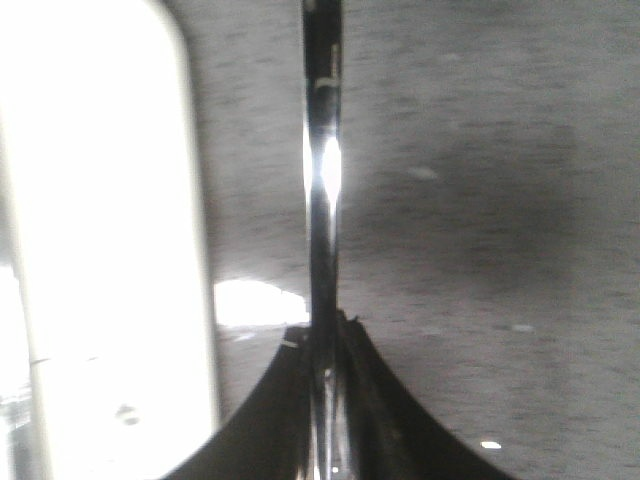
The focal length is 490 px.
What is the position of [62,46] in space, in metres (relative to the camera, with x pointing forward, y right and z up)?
(0.202, -0.104, 0.074)

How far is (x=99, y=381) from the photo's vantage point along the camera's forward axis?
216mm

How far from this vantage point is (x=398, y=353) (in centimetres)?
21.6

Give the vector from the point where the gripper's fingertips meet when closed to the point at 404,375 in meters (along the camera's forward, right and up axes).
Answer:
(0.101, 0.035, -0.033)

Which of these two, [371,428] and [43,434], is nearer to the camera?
[371,428]

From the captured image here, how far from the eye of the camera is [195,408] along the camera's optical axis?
0.711ft

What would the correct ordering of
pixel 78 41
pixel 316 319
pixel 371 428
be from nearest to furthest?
pixel 371 428
pixel 316 319
pixel 78 41

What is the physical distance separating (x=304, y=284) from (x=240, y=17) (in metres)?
0.114

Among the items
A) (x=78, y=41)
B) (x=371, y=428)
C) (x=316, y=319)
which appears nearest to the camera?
(x=371, y=428)

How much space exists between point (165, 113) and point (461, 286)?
0.145 meters

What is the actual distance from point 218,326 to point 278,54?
0.118m

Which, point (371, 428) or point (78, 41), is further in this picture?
point (78, 41)

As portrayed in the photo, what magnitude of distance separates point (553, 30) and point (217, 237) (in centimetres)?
16.4

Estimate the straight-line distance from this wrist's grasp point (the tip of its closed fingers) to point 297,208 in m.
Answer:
0.103

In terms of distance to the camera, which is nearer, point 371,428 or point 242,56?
point 371,428

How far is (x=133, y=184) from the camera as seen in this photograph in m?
0.208

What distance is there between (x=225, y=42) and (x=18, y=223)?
4.56 inches

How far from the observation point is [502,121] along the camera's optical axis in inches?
8.14

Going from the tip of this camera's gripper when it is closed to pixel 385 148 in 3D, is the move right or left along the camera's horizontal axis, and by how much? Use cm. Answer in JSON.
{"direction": "right", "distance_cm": 2.6}

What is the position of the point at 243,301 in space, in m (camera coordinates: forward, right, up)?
(0.214, -0.032, -0.032)

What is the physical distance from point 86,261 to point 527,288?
0.621ft

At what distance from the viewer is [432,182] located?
209 millimetres

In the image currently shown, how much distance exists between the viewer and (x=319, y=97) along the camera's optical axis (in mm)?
76

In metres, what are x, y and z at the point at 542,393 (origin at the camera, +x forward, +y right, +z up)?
(0.217, 0.099, -0.072)

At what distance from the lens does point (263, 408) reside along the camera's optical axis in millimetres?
79

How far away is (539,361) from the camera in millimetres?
216

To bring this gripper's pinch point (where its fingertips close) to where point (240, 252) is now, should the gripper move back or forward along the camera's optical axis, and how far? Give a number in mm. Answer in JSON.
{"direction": "forward", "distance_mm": 96}
